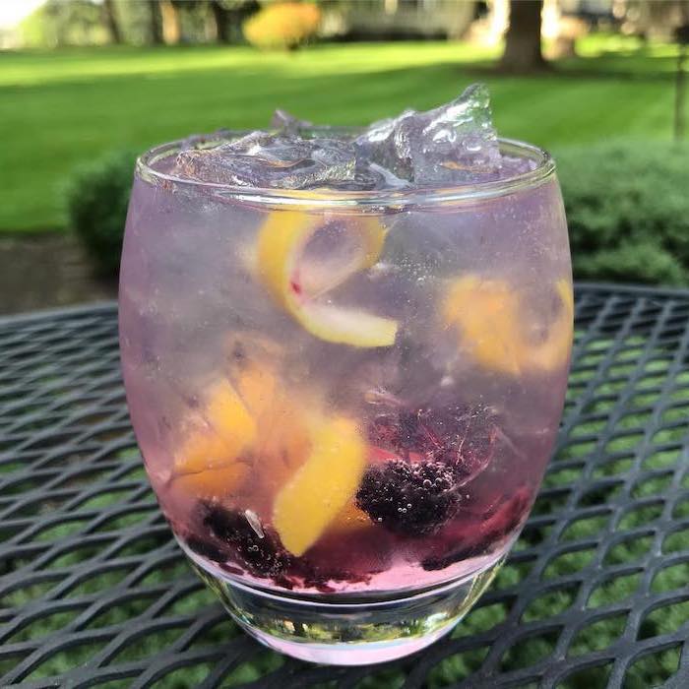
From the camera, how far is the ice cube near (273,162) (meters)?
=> About 0.260 meters from the camera.
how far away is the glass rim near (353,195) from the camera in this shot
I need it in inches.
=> I'd estimate 9.3 inches.
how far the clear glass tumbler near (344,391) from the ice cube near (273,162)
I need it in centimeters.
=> I get 5.0 centimeters.
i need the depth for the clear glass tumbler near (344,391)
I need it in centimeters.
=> Roughly 24.4 centimeters from the viewpoint.
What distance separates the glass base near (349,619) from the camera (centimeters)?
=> About 26.6 centimeters from the camera.
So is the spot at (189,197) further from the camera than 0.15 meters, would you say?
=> Yes
